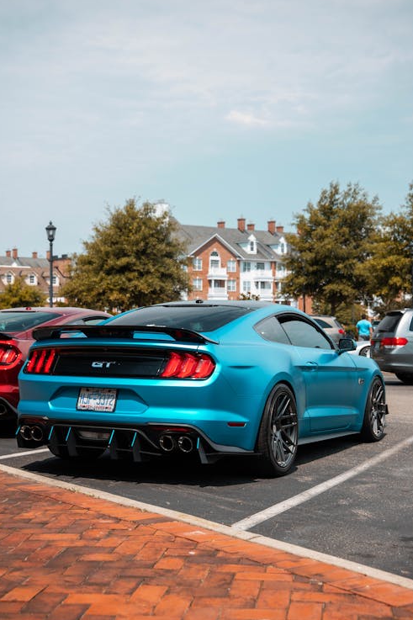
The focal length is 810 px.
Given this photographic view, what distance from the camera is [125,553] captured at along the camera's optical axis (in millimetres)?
4126

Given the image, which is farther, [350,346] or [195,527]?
[350,346]

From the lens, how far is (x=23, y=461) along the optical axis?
7077 mm

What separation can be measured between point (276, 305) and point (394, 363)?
33.9ft

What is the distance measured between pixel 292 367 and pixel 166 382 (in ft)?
4.40

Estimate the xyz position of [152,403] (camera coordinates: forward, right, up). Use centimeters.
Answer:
(577, -38, -67)

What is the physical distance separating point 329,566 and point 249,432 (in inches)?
80.3

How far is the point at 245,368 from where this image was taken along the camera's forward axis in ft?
19.7

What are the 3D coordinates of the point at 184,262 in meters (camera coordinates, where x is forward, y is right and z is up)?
(63.03, -1.70, 3.67)

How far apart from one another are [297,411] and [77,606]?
3.58 meters

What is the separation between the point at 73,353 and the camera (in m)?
6.24

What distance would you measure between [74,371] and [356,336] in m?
50.5

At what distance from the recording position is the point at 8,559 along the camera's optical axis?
4.03m

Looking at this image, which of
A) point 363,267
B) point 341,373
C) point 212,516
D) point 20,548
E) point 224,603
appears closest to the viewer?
point 224,603

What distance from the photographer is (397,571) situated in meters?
3.97

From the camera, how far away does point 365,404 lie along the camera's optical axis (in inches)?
330

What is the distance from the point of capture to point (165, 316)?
692 centimetres

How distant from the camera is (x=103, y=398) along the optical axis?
597 centimetres

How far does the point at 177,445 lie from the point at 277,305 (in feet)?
6.99

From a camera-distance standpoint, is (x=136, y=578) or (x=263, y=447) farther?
(x=263, y=447)

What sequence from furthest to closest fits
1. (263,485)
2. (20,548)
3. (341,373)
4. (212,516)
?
(341,373) > (263,485) > (212,516) > (20,548)

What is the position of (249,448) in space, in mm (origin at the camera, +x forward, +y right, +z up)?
(5972, 316, -1024)
